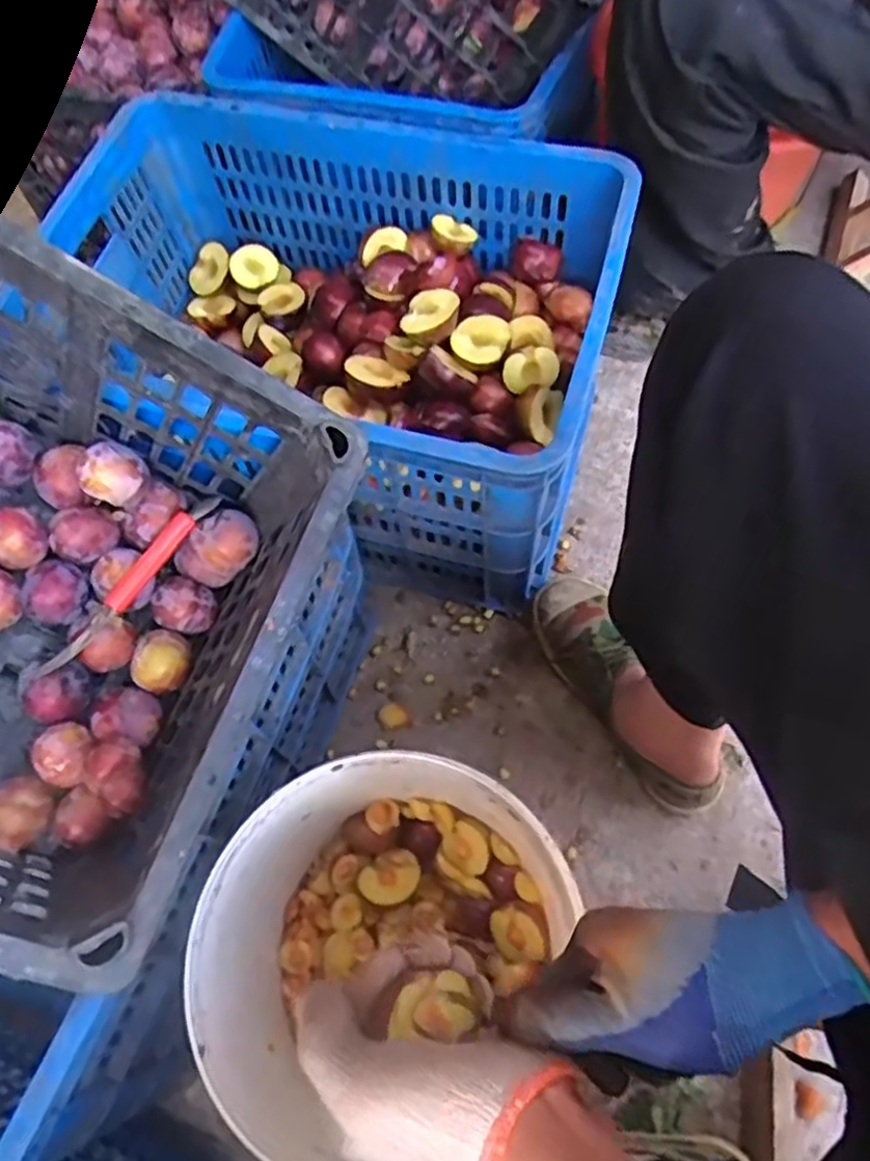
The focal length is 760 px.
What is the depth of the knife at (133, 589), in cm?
60.2
